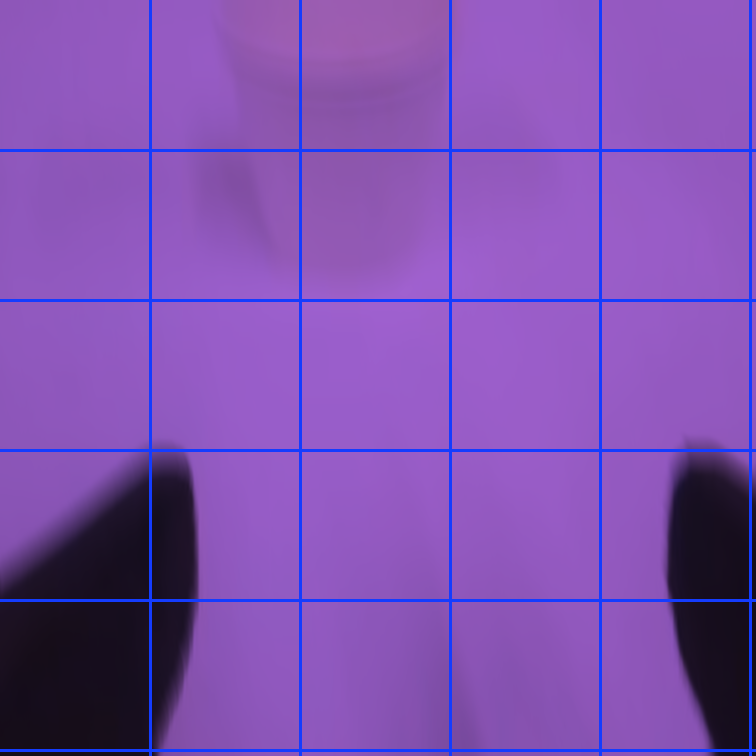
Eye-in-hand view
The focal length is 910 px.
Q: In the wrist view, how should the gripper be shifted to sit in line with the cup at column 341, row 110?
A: 24 mm to the left; 31 mm up.
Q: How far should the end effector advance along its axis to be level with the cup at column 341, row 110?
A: 151 mm.
